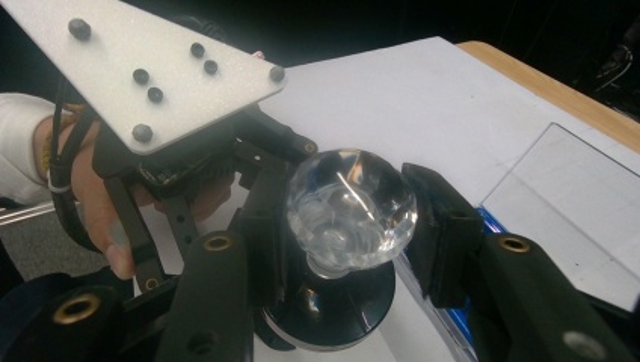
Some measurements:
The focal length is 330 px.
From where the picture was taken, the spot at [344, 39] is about 1.161 m away.
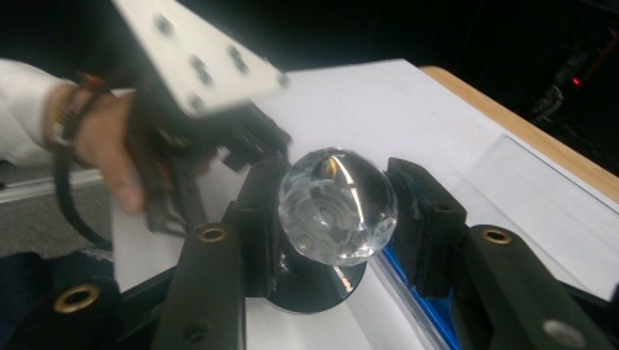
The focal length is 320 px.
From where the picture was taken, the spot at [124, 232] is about 0.254 m away.
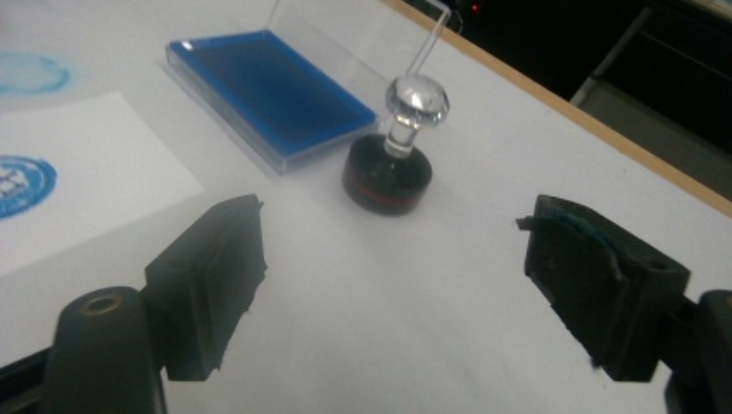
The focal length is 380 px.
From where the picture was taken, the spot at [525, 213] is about 0.270 m away.
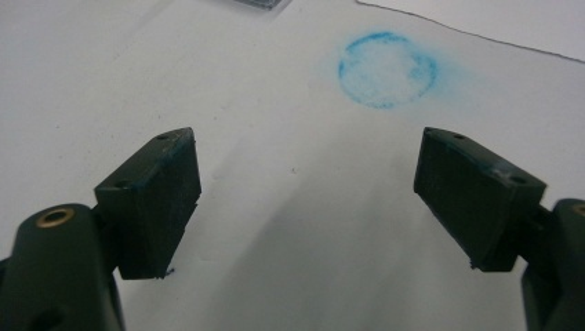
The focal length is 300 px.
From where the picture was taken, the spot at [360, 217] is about 0.115 m away.
